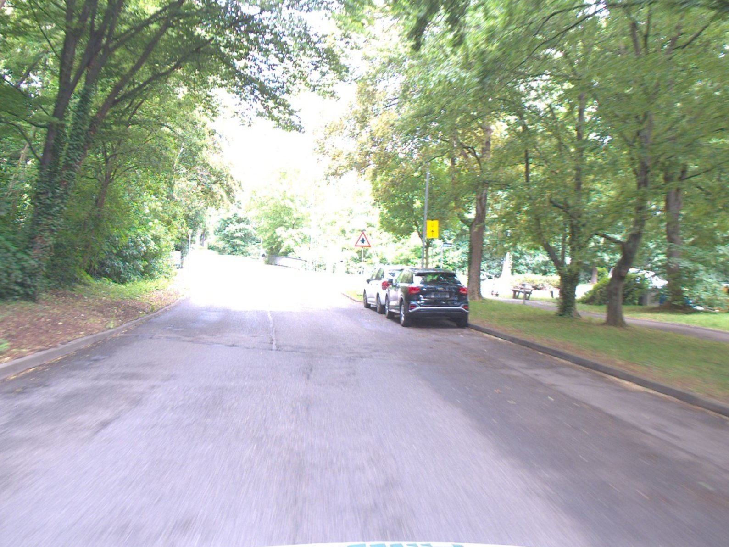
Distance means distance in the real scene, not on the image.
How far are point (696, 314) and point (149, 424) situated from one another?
2426cm

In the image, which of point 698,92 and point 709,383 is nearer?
point 709,383

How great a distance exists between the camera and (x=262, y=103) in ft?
67.1

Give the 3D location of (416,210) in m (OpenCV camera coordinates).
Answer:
(2.68, -3.06, 37.84)

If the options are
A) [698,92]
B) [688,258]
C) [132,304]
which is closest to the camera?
[698,92]

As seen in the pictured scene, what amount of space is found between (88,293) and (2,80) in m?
8.51

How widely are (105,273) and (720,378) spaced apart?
2353cm

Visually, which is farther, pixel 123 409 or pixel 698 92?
pixel 698 92

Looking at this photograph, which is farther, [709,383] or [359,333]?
[359,333]

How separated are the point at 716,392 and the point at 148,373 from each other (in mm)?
7521

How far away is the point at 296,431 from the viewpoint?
23.1 ft

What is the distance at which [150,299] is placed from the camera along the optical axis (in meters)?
25.9

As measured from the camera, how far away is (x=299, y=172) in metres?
74.5

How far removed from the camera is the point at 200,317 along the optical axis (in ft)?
69.9

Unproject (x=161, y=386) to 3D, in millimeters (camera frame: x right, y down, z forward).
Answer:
(-2620, 1395, 9598)

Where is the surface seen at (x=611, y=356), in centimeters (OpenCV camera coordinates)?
(424, 135, 1270)

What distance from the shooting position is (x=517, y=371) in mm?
11339

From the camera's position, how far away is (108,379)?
10104 millimetres

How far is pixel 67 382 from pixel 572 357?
8138 mm

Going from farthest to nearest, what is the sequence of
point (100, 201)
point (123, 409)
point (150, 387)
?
point (100, 201), point (150, 387), point (123, 409)

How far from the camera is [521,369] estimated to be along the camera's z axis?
456 inches

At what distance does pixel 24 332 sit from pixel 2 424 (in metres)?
6.04

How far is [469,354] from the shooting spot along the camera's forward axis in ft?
44.9
